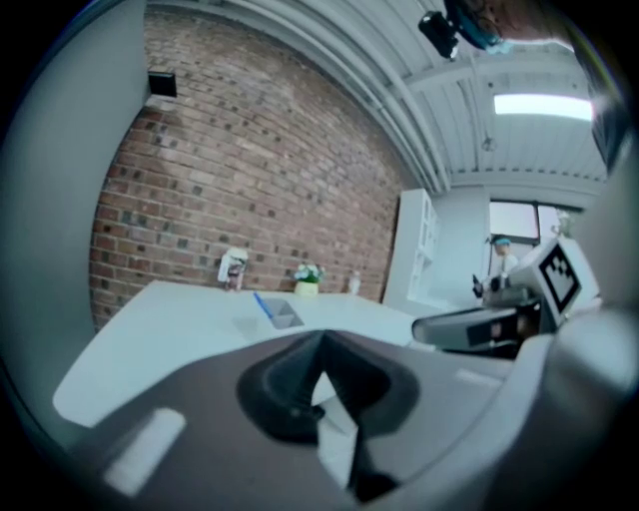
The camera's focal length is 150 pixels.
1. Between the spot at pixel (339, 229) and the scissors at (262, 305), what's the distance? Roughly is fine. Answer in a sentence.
In the real scene, the spot at pixel (339, 229) and the scissors at (262, 305) are separated by 33 inches, point to point.
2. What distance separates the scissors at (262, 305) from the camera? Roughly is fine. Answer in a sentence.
The distance from the camera to the scissors at (262, 305) comes out to 12 inches.
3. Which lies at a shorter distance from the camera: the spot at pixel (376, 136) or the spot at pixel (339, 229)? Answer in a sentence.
In the depth comparison of the spot at pixel (376, 136) and the spot at pixel (339, 229), the closer one is the spot at pixel (339, 229).
